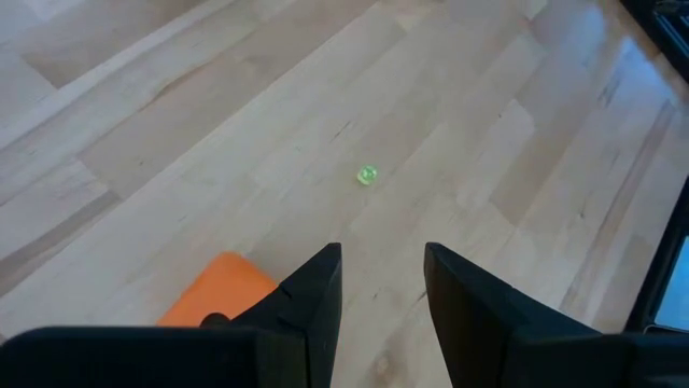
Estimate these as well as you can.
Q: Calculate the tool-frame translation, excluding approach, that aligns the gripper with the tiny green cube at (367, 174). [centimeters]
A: Move the gripper 0.8 centimeters right and 3.5 centimeters down.
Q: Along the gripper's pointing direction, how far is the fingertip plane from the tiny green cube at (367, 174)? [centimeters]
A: I'd say 21.8 centimeters.
